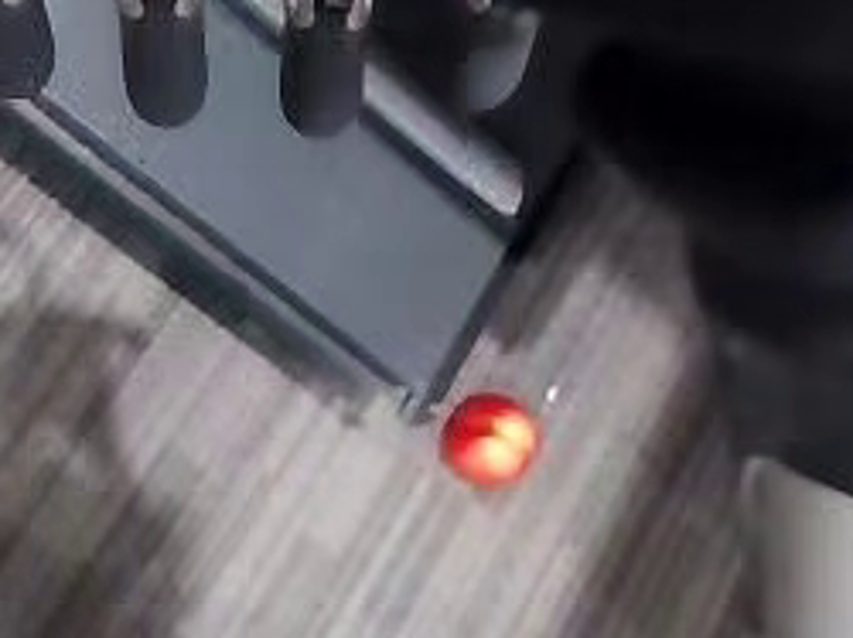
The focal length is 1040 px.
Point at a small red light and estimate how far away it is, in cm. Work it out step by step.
Pixel: (489, 438)
Endpoints: (456, 473), (521, 408)
Size in the image = √((521 − 456)² + (473 − 408)²) = 92 px
Physical size ≈ 6.2 cm
Distance = focal length × physical size ÷ size in the image = 1040 × 6.2 ÷ 92 = 70.1 cm
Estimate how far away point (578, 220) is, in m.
0.768
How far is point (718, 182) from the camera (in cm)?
7.0
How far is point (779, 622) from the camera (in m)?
0.102
